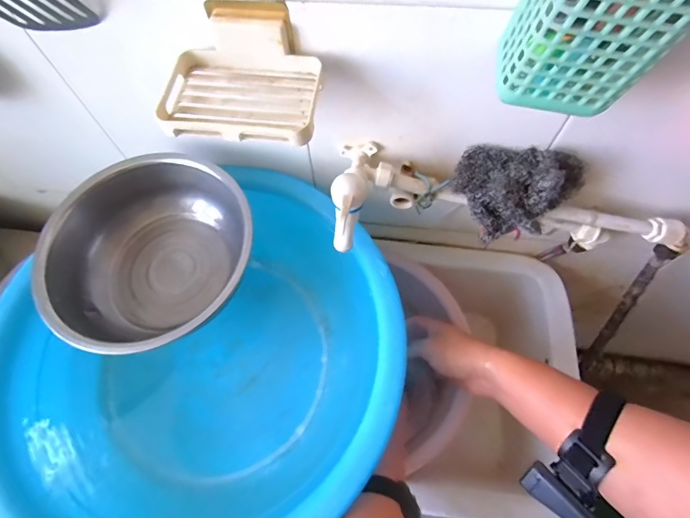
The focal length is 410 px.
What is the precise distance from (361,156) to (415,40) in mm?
140

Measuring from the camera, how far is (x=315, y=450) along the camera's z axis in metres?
0.46

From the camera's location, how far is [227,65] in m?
0.35

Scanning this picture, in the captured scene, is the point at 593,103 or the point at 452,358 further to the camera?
the point at 452,358

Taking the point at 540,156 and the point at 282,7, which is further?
the point at 540,156

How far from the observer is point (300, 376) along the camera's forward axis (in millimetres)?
526

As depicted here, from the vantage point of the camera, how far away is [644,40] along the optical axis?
0.772 ft

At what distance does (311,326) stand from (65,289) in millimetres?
285

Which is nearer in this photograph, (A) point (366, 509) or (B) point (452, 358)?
(A) point (366, 509)

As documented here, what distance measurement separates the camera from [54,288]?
1.311 feet

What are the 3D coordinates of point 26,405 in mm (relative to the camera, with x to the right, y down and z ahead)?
(-325, 149, 411)

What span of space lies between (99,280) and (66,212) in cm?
8.1

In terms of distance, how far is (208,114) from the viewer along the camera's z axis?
0.34 meters

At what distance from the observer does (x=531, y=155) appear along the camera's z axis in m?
0.41

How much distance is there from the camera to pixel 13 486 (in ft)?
1.19

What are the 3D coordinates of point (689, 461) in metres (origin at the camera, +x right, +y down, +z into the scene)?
(0.255, 0.150, 0.314)

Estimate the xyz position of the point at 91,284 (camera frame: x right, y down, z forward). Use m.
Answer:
(-0.276, 0.027, 0.436)

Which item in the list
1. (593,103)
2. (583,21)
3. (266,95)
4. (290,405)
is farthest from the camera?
(290,405)

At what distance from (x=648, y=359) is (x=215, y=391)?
1.05 meters

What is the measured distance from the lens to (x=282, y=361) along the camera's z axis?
0.54 metres

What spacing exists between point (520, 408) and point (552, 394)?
3.7 cm

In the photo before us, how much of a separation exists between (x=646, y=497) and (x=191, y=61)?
0.51m

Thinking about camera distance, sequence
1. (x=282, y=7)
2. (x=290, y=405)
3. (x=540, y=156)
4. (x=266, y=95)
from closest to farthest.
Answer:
(x=282, y=7)
(x=266, y=95)
(x=540, y=156)
(x=290, y=405)
